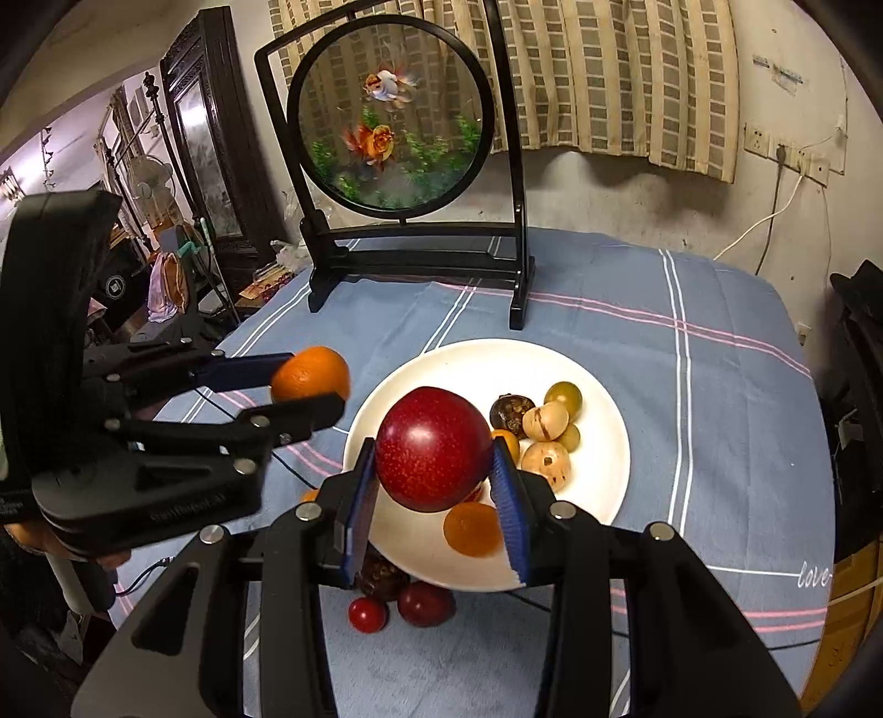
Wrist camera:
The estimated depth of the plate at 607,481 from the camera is 24.6 centimetres.
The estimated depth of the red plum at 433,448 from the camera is 9.9 centimetres.
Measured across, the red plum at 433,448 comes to 3.8 centimetres.
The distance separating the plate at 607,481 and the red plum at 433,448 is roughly 21.8 centimetres.
